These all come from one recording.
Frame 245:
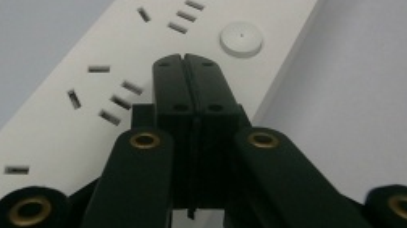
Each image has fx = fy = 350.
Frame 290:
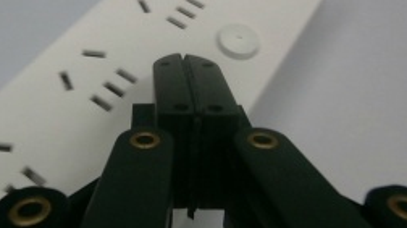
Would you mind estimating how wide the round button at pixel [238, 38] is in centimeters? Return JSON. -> {"value_cm": 1.6}
